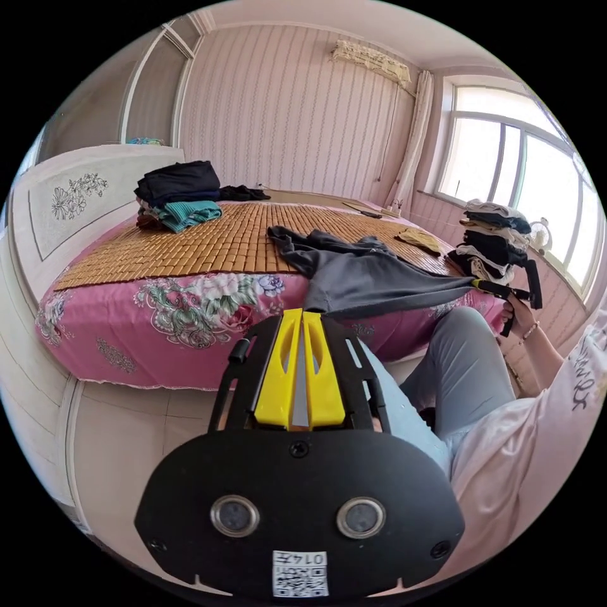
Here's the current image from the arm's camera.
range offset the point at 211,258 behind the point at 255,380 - 29 cm
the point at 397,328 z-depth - 41 cm
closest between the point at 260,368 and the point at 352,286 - The point at 260,368
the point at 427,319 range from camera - 42 cm
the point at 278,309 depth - 31 cm
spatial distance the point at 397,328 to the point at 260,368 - 42 cm
